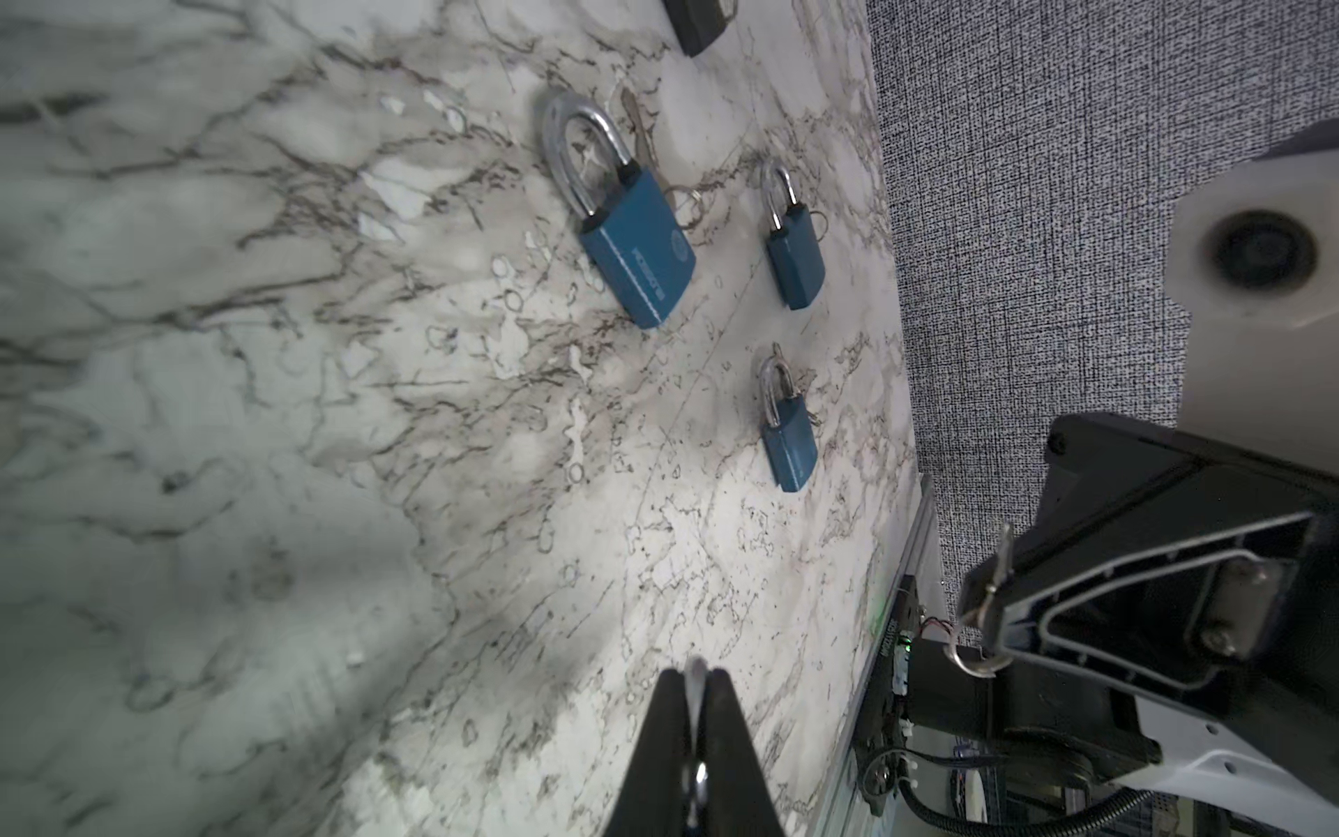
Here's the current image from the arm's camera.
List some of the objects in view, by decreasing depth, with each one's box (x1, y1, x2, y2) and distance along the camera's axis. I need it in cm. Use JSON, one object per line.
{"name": "blue padlock", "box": [762, 160, 826, 310], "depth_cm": 24.6}
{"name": "blue padlock", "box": [759, 344, 818, 492], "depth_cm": 23.0}
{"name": "small metal key", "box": [621, 87, 660, 181], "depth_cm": 16.9}
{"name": "blue padlock", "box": [542, 91, 695, 329], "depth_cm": 14.3}

